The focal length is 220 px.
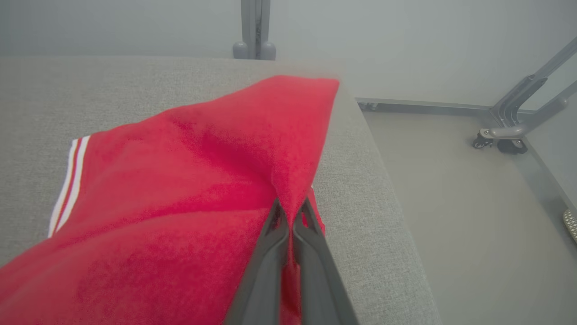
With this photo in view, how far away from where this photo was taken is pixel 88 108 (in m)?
0.235

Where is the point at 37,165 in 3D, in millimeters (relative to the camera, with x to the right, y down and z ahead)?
(-229, -14, 193)

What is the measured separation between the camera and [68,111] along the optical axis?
229 mm

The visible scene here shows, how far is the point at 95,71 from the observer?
26.8cm

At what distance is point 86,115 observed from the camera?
0.753ft

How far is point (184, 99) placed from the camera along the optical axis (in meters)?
0.263

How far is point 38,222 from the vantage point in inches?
6.71

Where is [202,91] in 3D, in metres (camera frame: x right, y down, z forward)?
(-0.106, -0.111, 0.275)

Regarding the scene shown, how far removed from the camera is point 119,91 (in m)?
0.255

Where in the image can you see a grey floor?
(451,180)

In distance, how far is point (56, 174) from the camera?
19.1 cm

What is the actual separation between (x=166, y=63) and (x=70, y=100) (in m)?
0.119

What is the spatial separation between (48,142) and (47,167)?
1.21 inches
